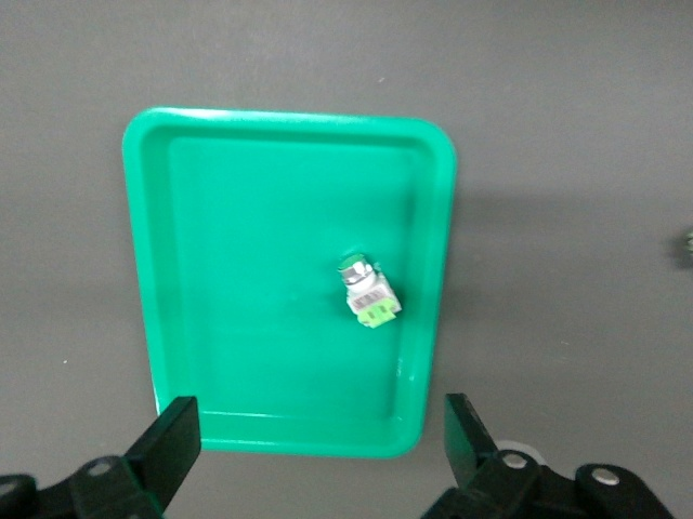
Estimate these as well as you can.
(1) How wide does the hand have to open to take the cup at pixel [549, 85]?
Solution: I can't spot any cup.
(2) Where in the image can you see the tray?
Solution: [164, 270]
